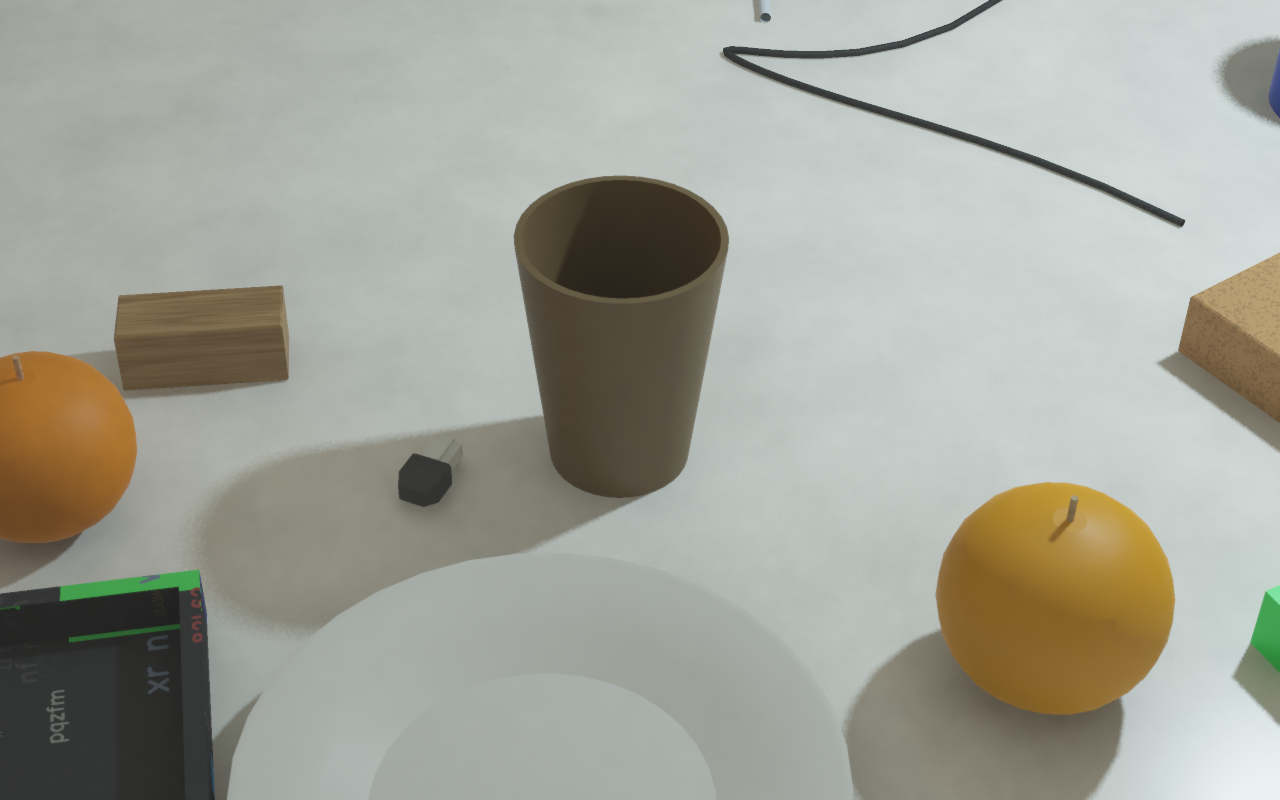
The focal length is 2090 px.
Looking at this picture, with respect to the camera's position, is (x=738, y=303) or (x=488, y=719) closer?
(x=488, y=719)

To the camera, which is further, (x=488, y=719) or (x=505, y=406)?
(x=505, y=406)

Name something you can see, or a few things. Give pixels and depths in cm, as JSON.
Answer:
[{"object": "plug", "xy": [429, 472], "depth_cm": 82.2}]

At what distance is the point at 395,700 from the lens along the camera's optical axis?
738 millimetres

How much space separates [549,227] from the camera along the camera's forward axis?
80.6cm

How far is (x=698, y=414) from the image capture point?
868 millimetres

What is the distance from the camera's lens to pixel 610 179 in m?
0.809

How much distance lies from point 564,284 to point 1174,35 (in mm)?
443

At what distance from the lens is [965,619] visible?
2.355 ft

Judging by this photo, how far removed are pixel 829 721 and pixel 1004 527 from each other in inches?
3.52

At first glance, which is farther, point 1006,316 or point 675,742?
point 1006,316

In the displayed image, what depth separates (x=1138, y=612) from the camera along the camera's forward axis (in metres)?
0.704

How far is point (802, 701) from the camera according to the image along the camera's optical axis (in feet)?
2.381

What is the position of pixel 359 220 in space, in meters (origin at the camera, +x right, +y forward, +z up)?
(-0.130, 0.968, 0.083)

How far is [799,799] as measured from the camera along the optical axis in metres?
0.699

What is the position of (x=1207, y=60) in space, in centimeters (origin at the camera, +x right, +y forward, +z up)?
(29.4, 108.5, 17.6)

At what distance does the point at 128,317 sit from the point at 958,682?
37.0 centimetres

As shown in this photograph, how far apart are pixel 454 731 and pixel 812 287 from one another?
0.977 ft
